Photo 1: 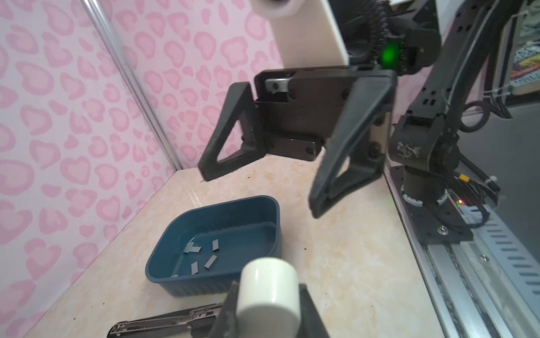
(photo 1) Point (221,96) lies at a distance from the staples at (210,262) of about 51.1 cm.
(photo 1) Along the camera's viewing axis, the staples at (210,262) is 42.8 cm out.
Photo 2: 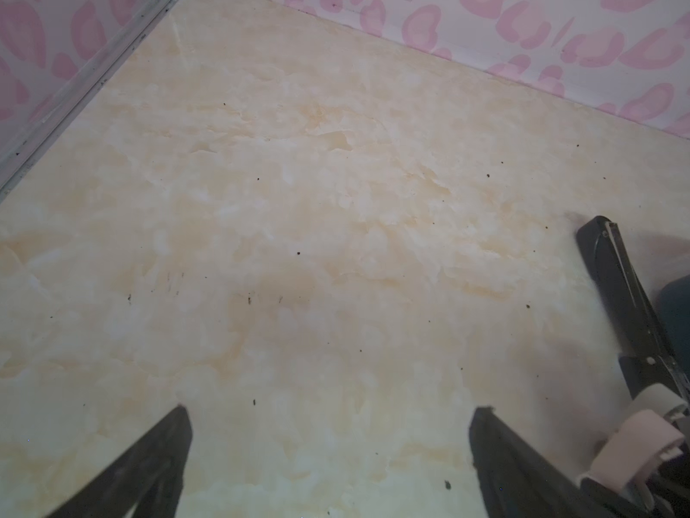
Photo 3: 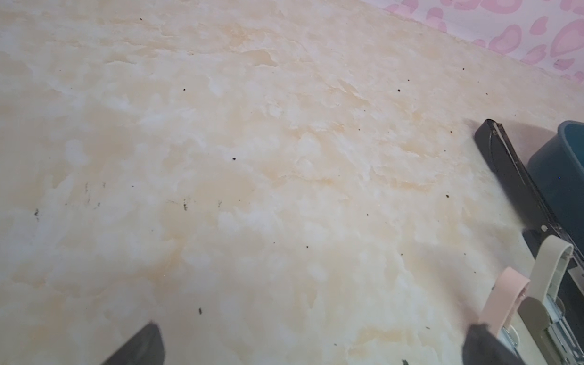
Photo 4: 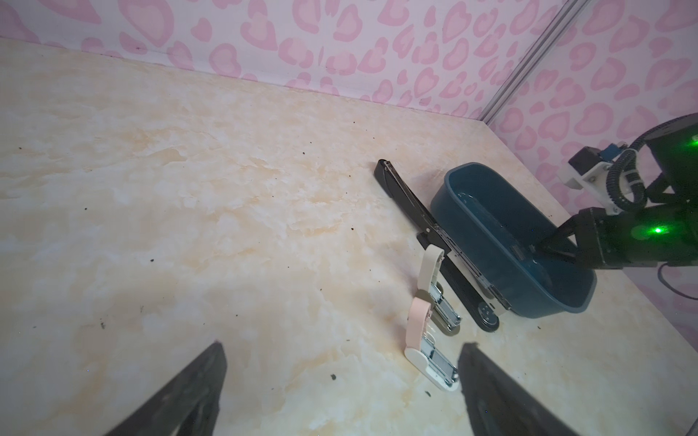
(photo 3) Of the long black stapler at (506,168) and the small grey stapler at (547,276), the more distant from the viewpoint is the long black stapler.
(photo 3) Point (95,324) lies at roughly 20.8 cm from the camera.
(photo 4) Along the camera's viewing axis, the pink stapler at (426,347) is 26.1 cm out.
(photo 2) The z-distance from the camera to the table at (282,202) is 29.2 cm.
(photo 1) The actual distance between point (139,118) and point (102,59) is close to 19.0 cm.
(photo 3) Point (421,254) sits 29.7 cm from the camera.
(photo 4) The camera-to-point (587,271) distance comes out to 36.3 cm.
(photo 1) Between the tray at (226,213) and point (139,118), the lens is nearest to the tray at (226,213).
